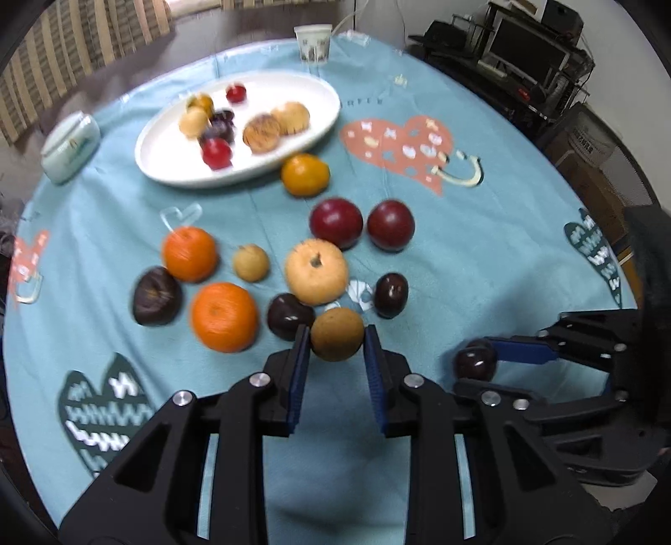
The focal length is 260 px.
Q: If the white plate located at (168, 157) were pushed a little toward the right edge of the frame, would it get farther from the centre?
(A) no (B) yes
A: A
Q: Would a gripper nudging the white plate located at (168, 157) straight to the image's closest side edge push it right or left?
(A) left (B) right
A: A
